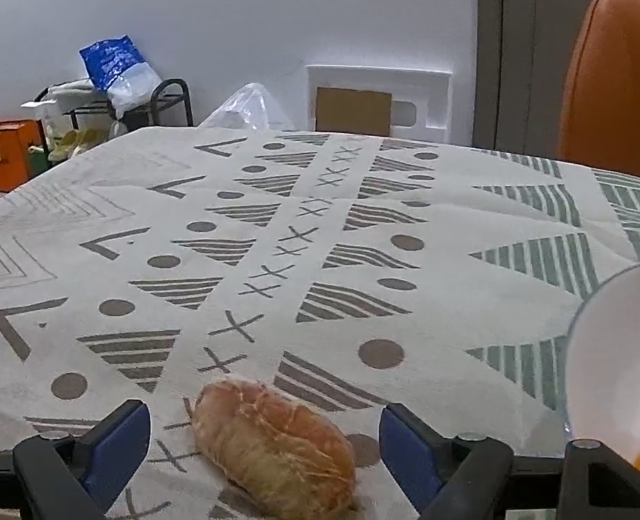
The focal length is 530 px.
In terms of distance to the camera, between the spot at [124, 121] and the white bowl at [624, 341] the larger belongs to the spot at [124, 121].
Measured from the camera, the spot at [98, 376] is 21.5 cm away.
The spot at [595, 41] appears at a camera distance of 52.7 cm.
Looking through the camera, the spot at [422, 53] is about 153.0 cm away.
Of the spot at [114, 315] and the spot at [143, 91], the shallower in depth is the spot at [114, 315].
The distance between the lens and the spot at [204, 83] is 181.4 cm.
